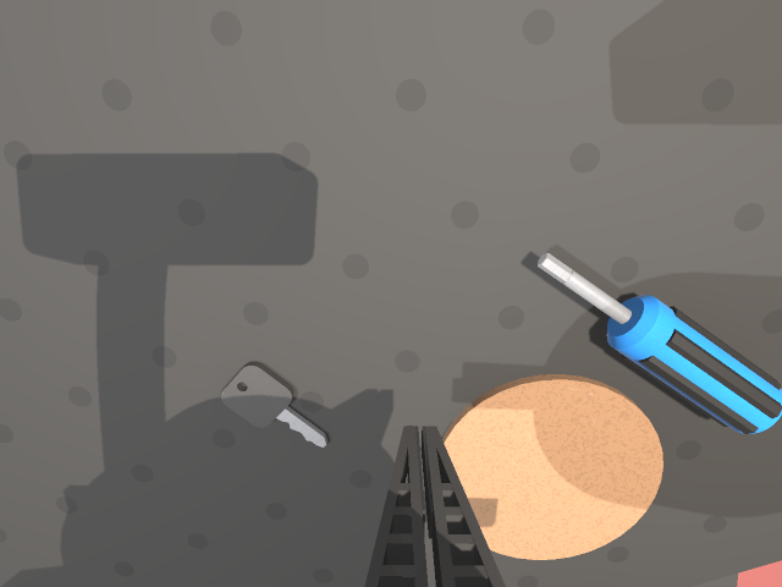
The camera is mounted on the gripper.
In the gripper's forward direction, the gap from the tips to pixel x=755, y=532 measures 38 mm.
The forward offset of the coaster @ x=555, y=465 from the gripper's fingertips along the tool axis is 37 mm.
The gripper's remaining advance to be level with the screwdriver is 19 mm.
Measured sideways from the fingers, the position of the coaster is 55 mm right.
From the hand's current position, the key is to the left.
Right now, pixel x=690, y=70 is 134 mm from the gripper tips.
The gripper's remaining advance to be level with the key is 42 mm.
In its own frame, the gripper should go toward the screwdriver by 83 mm right and 17 mm up.
